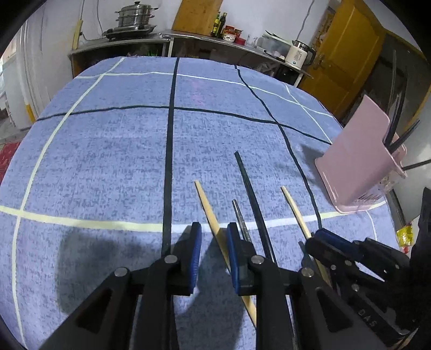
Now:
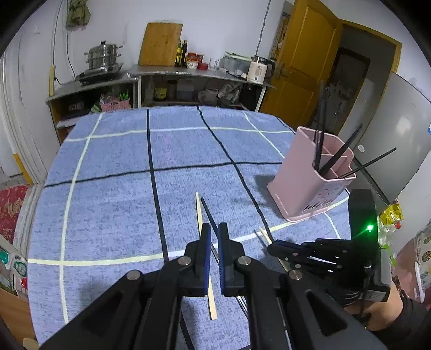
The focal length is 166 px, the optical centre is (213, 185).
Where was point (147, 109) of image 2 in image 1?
[177, 58]
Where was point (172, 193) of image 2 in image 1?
[195, 138]
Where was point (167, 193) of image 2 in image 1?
[187, 136]
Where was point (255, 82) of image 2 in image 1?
[293, 66]
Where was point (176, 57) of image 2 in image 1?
[213, 27]
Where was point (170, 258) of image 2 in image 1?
[172, 236]
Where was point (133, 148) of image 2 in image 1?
[152, 86]
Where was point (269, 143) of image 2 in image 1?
[312, 119]
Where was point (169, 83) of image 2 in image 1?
[201, 52]
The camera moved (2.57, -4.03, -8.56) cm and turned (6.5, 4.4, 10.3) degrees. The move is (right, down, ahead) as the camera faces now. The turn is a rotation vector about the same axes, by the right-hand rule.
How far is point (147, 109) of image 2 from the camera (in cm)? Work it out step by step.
In image 1: (177, 58)
Lens distortion: too large to triangulate
Estimated depth ≈ 45.5 cm
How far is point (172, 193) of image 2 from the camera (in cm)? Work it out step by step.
In image 1: (195, 138)
Lens distortion: small
Without the rotation = (195, 138) rotated by (-6.5, -4.4, -10.3) degrees = (176, 162)
Parallax in y = 162 − 193 = -31 px
Pixels from centre = 162 − 185 = -23 px
Depth = (focal length × move down − pixels from centre × move ahead) / parallax = (166 × (-4.03) − (-23) × (-8.56)) / (-31) = (-668.98 − 196.88) / (-31) = -865.86 / (-31) = 27.9 cm
